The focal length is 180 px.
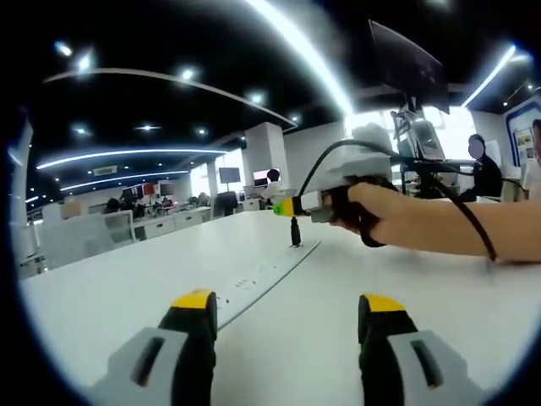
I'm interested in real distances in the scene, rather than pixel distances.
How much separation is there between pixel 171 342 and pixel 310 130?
5556 millimetres

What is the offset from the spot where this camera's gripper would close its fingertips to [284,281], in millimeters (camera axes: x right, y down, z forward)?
(5, 34, 72)

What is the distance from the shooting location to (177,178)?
212.47 inches

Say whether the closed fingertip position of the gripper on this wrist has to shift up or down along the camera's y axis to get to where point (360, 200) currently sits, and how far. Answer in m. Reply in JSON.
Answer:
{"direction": "up", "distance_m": 0.060}

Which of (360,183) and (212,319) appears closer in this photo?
(212,319)

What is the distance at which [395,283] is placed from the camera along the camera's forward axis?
142mm

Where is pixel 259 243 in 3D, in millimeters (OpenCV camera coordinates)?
(-49, 72, 365)

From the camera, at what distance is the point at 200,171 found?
5480mm

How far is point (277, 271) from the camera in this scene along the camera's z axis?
0.726 feet

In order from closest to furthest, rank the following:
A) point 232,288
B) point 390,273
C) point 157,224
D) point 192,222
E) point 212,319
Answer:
point 212,319, point 390,273, point 232,288, point 157,224, point 192,222

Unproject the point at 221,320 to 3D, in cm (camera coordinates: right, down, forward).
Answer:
(-5.5, 10.0, 13.1)

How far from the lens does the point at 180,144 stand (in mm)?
4375

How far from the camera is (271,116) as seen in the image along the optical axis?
4089 millimetres

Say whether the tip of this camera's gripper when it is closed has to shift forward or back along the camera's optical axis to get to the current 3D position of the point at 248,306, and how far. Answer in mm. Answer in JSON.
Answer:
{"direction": "forward", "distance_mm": 28}

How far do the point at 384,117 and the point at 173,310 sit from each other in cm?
489.0

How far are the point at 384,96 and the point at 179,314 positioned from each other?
449.6 centimetres

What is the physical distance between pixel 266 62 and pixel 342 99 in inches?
68.52

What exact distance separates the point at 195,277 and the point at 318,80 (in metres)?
3.57

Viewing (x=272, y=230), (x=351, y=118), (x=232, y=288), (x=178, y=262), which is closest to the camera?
(x=232, y=288)

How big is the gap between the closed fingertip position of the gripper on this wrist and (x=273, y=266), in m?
0.12

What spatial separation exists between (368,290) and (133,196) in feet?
16.21

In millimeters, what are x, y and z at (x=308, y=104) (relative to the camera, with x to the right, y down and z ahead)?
(586, -2403, 3590)

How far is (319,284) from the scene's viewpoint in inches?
7.00

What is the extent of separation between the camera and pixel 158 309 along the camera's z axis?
0.14 meters

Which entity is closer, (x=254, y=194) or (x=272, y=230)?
(x=272, y=230)

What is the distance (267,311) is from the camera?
0.14 m

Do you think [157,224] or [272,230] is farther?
[157,224]
